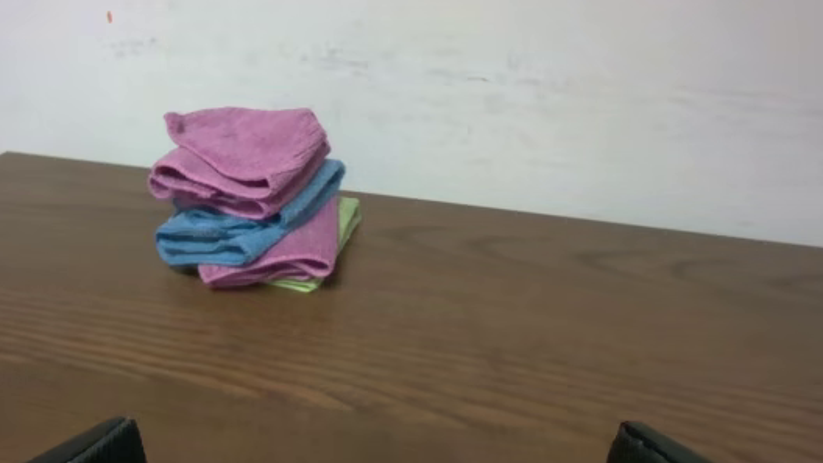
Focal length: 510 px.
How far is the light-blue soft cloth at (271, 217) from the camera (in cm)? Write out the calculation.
True size ≈ 15.6 cm
Endpoints: (161, 254), (331, 197)
Size in pixels = √((331 - 161)² + (254 - 197)²) = 179 px
Depth = focal length · true size / size in pixels = 510 · 15.6 / 179 = 44.4 cm
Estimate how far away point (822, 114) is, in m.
0.541
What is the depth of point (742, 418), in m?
0.341
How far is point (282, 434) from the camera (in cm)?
30.6
